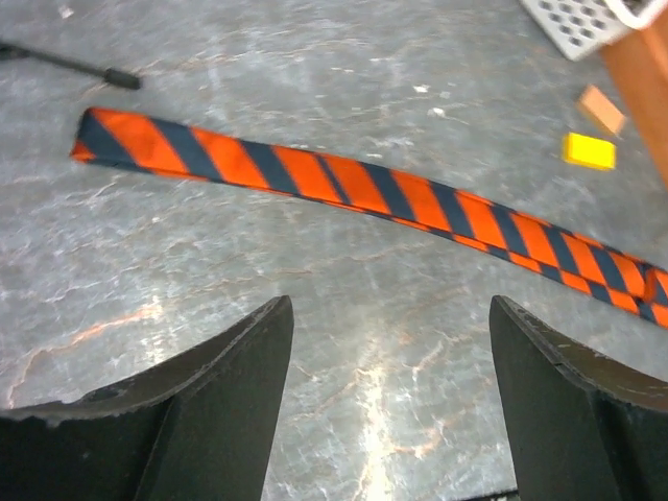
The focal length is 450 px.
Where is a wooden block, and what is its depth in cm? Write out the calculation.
Location: (596, 106)
Opposite edges: (583, 94), (619, 129)
Size in pixels = sqrt((619 - 583)^2 + (129 - 94)^2) = 50 px
True size: about 5.1 cm
Distance = focal length * true size / size in pixels = 450 * 5.1 / 50 = 45.9 cm
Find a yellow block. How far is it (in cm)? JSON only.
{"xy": [590, 151], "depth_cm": 43.2}
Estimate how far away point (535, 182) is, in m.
0.422
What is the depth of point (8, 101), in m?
0.297
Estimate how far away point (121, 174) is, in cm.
31.3
